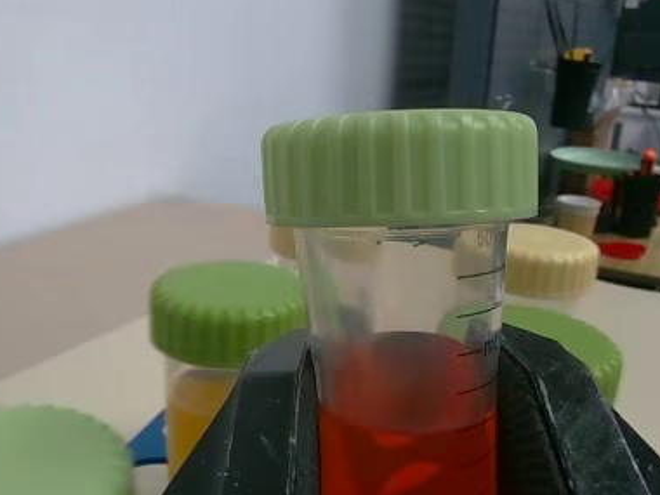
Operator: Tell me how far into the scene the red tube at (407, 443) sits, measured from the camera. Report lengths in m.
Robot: 0.079
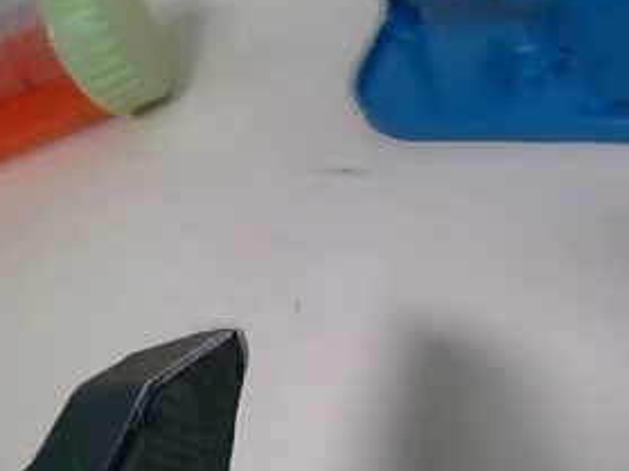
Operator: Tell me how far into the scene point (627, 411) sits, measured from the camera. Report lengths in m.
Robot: 0.117
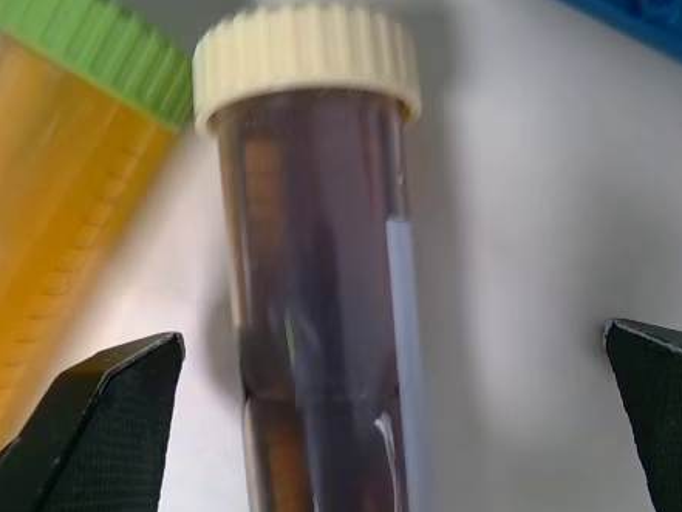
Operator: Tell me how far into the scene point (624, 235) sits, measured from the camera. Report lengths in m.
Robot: 0.108
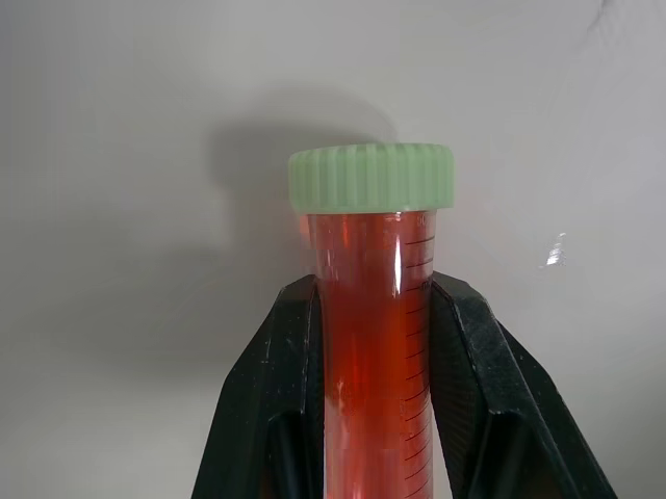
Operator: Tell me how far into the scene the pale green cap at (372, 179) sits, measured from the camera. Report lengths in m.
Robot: 0.075
